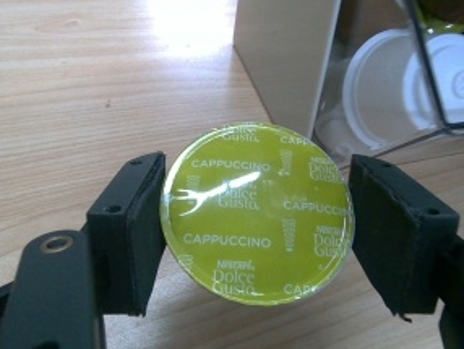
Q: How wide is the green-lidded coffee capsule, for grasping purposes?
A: 4.8 cm
